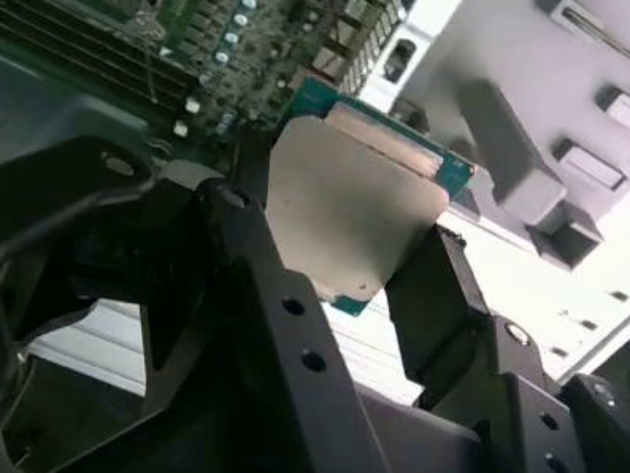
Checking the cpu seen at [351, 199] against the point at [154, 221], the one with less depth is the point at [154, 221].
The camera sees the point at [18, 256] at a depth of 0.08 m.
Going straight from the cpu seen at [351, 199] to the point at [354, 291] covers 0.03 m.
Of the two, the point at [446, 269] and the point at [56, 291], the farther is the point at [446, 269].
Depth-wise, the point at [616, 203] exceeds the point at [354, 291] by 0.34 m.
The image puts the point at [481, 227] at a depth of 0.53 m.
The segment joining the point at [481, 227] and the point at [616, 203] has a length of 0.11 m.
